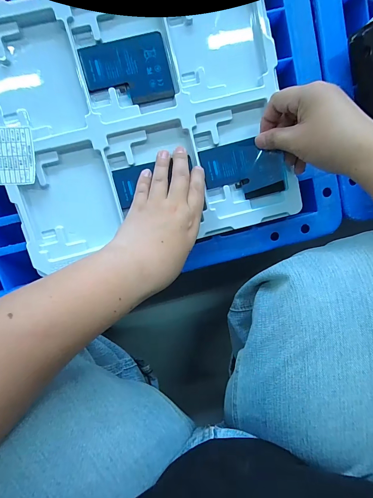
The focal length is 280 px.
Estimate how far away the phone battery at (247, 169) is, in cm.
32.9
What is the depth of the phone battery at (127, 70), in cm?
30.2
